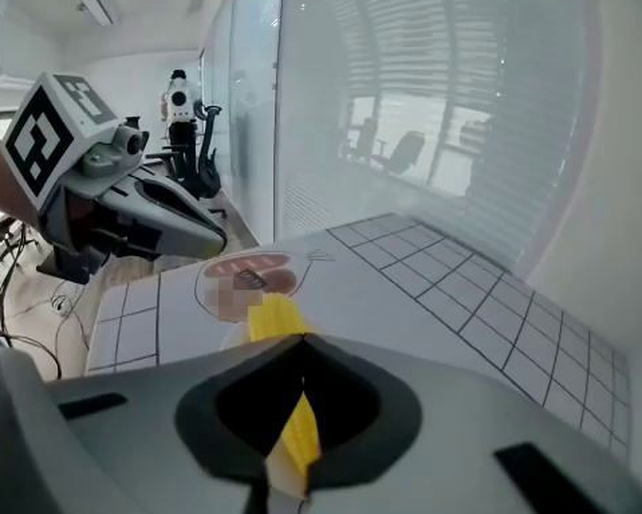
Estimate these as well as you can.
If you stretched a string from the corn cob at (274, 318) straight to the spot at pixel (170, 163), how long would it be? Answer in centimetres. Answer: 164.5 centimetres.
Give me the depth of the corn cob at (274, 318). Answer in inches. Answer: 6.2 inches.
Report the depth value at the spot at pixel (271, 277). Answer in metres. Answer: 0.270 metres.
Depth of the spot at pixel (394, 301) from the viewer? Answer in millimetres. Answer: 252 millimetres.
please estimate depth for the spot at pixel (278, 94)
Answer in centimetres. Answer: 79.3 centimetres.
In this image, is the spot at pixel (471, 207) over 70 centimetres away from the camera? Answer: Nope.
